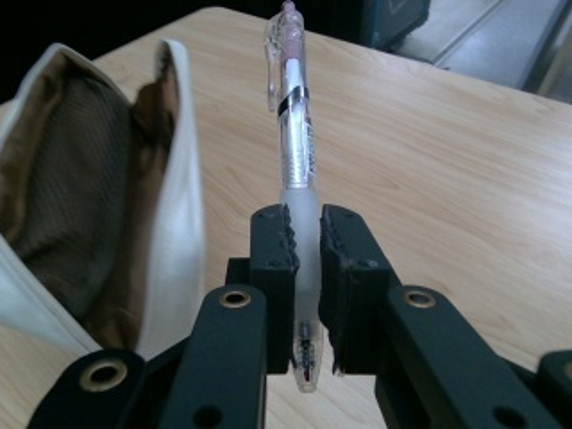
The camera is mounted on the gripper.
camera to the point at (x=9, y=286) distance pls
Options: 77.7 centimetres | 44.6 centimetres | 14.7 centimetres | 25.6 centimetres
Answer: 14.7 centimetres
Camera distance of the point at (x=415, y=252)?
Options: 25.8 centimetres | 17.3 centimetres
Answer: 25.8 centimetres
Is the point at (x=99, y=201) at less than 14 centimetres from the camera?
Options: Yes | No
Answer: No
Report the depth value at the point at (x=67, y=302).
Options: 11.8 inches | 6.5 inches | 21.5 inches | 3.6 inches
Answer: 6.5 inches
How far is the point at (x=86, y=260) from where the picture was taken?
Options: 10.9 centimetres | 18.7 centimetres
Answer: 18.7 centimetres
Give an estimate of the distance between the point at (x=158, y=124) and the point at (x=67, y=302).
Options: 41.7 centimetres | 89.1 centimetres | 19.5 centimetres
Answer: 19.5 centimetres
